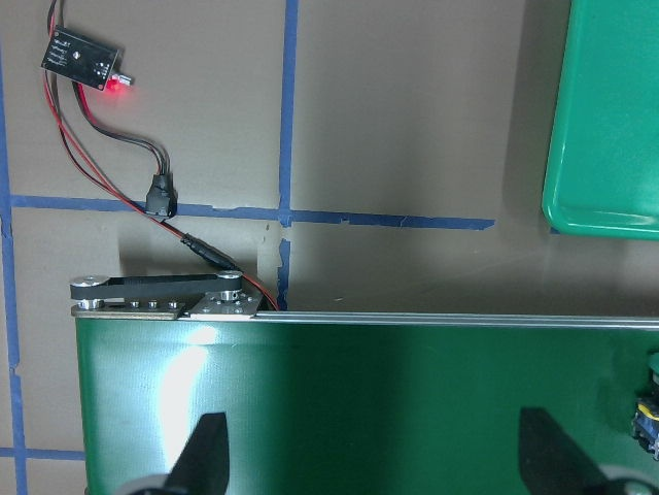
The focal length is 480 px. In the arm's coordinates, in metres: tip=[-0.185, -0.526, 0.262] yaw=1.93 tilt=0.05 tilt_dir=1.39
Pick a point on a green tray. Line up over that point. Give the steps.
Green tray: at (602, 167)
Spot straight below the gripper: (336, 272)
Error right in the picture ≈ 0.235 m
Error up in the picture ≈ 0.088 m
Picture right, in the arm's axes = (cos(yaw), sin(yaw)) = (cos(1.93), sin(1.93)) = (-0.352, 0.936)
Picture up, in the arm's axes = (-sin(yaw), cos(yaw)) = (-0.936, -0.352)
Move = error right * picture right + error up * picture up = 0.235 * (-0.352, 0.936) + 0.088 * (-0.936, -0.352) = (-0.165, 0.189) m
Goal = tip + move = (-0.185, -0.526) + (-0.165, 0.189) = (-0.350, -0.337) m
Distance to move = sqrt((-0.165)^2 + 0.189^2) = 0.251 m
Lined up before moving (within 0.02 m)? 0.251 >= 0.02, so no
